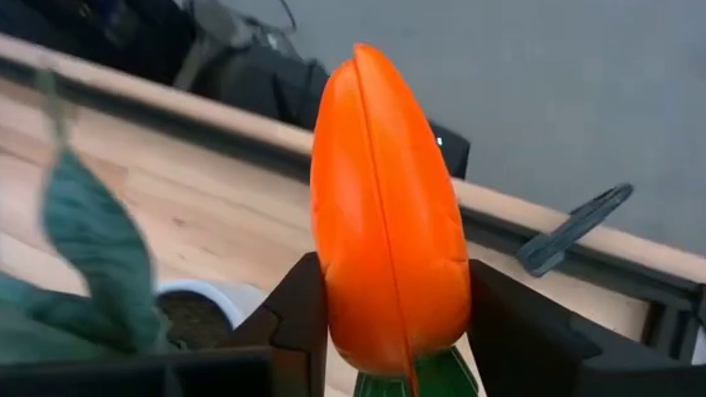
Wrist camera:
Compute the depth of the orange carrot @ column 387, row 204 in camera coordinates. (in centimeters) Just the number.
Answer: 8.7
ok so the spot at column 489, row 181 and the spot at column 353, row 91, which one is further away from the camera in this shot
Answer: spot at column 489, row 181
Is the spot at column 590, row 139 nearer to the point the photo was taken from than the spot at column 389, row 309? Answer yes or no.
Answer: No.
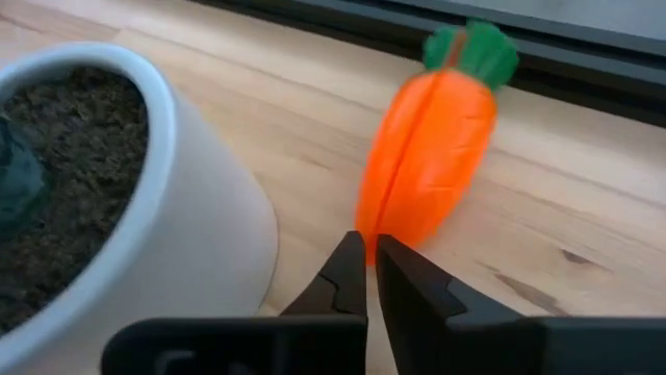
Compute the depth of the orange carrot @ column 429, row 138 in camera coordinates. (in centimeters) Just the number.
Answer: 11.3
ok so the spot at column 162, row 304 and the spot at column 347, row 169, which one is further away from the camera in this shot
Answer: spot at column 347, row 169
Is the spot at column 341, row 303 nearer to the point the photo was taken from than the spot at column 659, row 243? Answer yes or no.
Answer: Yes.
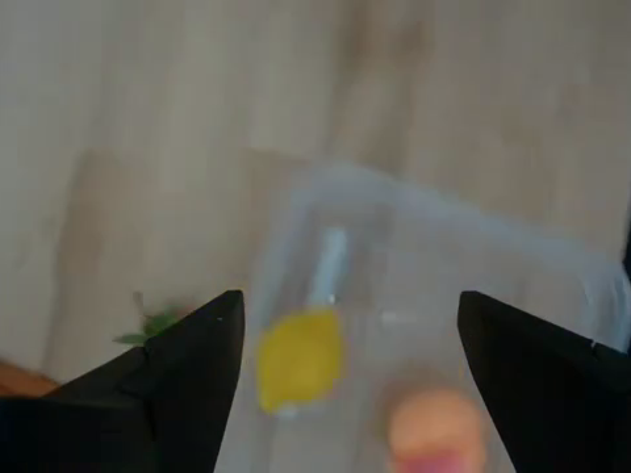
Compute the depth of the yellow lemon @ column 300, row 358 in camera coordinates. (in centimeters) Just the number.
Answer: 20.9
